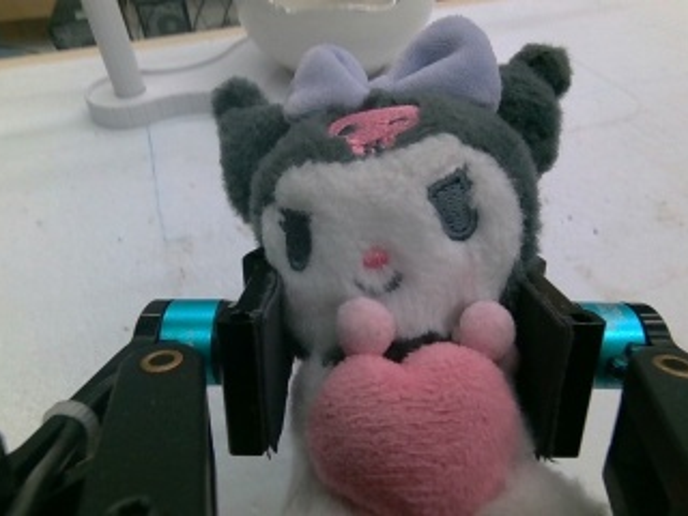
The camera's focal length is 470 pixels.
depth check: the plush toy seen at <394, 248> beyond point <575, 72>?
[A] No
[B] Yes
A
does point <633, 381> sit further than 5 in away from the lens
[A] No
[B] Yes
A
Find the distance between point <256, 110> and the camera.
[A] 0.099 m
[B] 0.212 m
A
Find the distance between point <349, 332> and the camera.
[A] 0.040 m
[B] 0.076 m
B
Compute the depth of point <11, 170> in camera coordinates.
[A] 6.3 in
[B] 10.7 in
B
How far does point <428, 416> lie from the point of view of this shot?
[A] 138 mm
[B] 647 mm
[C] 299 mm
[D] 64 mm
D
